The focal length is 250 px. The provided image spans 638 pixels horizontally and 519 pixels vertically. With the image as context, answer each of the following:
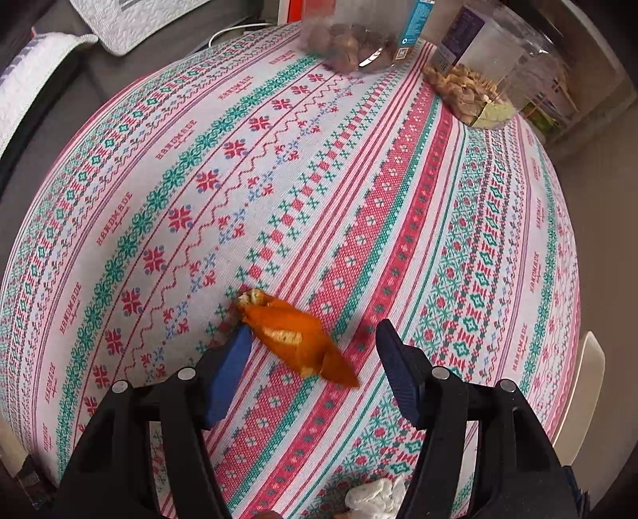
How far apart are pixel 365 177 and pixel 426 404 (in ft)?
0.449

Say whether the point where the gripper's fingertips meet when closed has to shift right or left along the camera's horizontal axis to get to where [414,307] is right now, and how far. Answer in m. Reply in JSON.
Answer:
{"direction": "right", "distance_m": 0.061}

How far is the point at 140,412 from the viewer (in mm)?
57

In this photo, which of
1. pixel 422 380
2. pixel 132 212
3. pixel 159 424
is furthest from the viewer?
pixel 132 212

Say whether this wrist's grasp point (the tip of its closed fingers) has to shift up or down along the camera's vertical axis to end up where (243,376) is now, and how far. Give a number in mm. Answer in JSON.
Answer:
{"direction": "down", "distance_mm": 25}

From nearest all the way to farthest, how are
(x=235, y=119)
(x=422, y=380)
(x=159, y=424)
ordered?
1. (x=422, y=380)
2. (x=159, y=424)
3. (x=235, y=119)

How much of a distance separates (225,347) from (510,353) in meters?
0.204

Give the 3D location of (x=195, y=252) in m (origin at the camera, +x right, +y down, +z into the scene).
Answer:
(-0.067, -0.007, 0.127)

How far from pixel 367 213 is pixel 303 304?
68 millimetres

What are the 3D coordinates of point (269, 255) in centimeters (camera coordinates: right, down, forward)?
(-2.4, -0.5, 13.1)

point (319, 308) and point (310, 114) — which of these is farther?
point (310, 114)

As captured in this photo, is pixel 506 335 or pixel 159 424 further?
pixel 506 335

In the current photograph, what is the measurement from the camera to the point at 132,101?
0.148 m

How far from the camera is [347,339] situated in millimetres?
128

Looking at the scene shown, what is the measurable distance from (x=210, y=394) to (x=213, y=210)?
0.102 meters

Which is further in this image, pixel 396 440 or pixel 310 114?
pixel 310 114

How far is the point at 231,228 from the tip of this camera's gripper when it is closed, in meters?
0.072

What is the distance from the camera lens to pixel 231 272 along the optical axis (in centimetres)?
12.7

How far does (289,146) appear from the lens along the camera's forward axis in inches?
5.95

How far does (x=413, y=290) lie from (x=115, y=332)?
0.607 ft

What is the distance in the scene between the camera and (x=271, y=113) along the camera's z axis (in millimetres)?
157

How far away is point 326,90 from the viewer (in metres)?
0.175

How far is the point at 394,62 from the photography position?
180mm

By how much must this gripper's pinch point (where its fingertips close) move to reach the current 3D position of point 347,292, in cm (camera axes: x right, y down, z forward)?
(1.9, -1.9, 0.4)

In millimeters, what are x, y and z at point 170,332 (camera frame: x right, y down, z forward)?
(-79, 38, 114)

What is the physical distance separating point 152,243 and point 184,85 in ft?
0.528

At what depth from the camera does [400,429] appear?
0.393 feet
